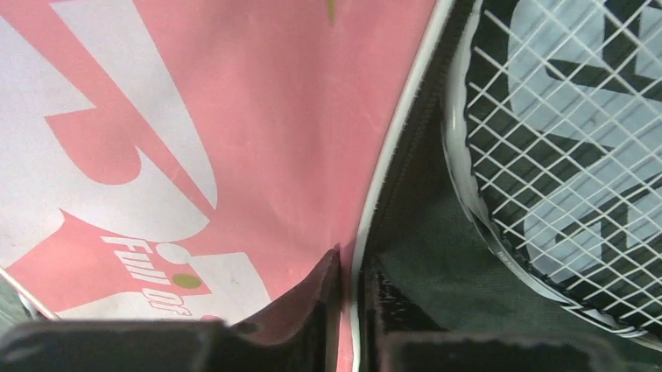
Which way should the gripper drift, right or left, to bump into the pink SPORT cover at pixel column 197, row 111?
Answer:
Left.
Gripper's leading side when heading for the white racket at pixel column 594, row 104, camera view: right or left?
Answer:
Right.
